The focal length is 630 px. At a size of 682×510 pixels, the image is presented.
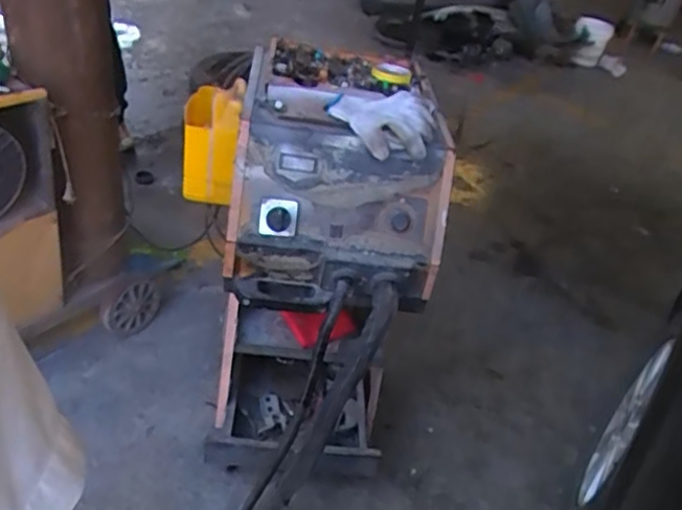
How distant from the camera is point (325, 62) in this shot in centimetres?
121.0

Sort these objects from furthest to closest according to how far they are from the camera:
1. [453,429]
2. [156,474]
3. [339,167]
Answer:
[453,429]
[156,474]
[339,167]

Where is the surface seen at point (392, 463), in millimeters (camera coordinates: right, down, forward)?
(127, 510, 1530)

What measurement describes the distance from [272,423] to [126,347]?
0.507 m

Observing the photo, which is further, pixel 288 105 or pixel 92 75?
pixel 92 75

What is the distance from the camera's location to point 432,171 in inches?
41.83

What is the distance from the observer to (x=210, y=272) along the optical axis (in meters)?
1.997

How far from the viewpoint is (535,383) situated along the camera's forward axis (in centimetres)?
187.3

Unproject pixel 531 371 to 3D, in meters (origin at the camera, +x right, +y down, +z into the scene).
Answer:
(0.578, 0.353, 1.896)

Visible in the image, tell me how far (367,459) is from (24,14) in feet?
3.881

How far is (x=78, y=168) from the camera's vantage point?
4.805ft

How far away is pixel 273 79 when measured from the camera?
1.090 metres

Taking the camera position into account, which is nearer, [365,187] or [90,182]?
[365,187]

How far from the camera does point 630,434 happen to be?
53.90 inches

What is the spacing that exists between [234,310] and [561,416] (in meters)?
1.035

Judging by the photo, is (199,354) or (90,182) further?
(199,354)

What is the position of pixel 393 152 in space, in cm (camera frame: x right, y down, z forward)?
(8.7, -17.0, 103.2)

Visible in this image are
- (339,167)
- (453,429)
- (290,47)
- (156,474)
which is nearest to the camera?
(339,167)

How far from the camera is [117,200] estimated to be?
1675 mm

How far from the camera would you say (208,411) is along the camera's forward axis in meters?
1.573

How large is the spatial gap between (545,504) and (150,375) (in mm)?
1039

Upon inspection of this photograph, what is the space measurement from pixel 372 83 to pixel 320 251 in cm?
35.6

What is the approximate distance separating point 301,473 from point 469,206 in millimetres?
1747
